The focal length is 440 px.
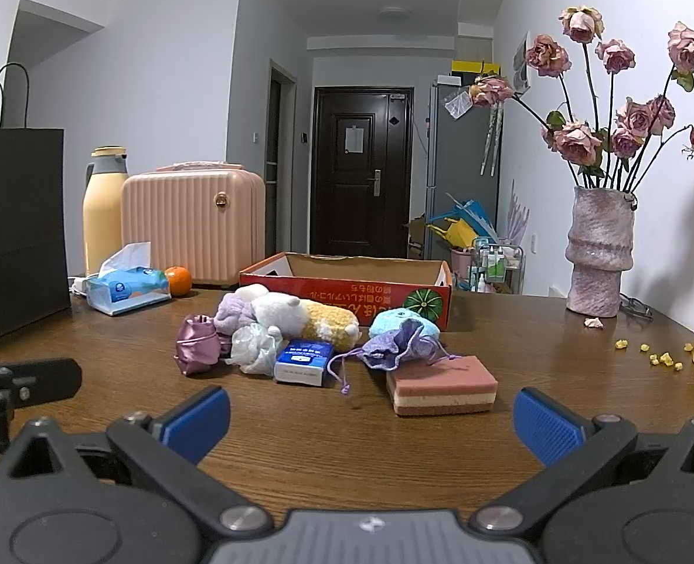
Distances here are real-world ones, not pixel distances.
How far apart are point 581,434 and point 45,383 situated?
0.191 metres

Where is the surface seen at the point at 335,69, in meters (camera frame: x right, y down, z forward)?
(-0.162, -2.505, 4.732)

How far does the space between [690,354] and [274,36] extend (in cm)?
401.0

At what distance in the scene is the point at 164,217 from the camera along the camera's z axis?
833 millimetres

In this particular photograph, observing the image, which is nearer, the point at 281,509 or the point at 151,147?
the point at 281,509

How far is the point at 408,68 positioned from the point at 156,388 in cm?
496.3

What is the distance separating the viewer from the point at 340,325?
517 mm

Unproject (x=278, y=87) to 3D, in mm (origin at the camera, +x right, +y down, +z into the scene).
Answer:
(-718, -1972, 4093)

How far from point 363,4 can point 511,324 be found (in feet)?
12.744

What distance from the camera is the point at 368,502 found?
274 millimetres

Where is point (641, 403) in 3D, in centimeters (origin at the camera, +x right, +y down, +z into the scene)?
(32.5, 13.5, 39.1)

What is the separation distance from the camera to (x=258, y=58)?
326.2cm

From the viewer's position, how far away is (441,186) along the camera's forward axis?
10.470 feet

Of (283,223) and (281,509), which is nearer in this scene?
(281,509)

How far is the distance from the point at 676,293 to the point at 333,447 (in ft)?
2.582

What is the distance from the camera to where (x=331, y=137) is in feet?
16.271

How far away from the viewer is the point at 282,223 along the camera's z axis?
14.436 ft

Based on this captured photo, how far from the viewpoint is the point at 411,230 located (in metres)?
4.859

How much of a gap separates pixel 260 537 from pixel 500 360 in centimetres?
52.2

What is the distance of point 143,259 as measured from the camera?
0.750m

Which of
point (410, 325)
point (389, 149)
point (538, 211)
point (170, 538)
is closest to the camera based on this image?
point (170, 538)

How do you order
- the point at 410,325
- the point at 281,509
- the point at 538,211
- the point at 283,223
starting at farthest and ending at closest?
the point at 283,223 → the point at 538,211 → the point at 410,325 → the point at 281,509
